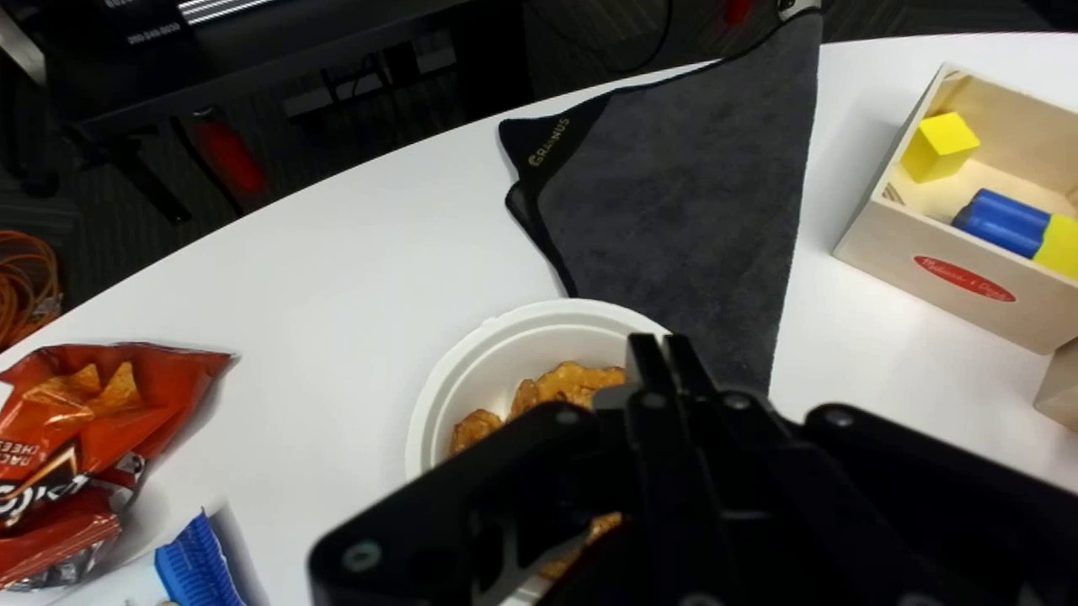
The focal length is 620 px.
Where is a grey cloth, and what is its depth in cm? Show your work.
Location: (653, 200)
Opposite edges: (514, 161), (799, 202)
Size in the image = sqrt((799 - 514)**2 + (202 - 161)**2) = 288 px
Actual size ~ 19.4 cm
Distance from the camera = focal length * actual size / size in the image = 620 * 19.4 / 288 = 41.8 cm
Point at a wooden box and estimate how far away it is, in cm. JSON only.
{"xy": [979, 280], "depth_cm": 35.1}
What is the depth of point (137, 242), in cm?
136.5
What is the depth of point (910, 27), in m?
1.552
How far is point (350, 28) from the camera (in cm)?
38.6
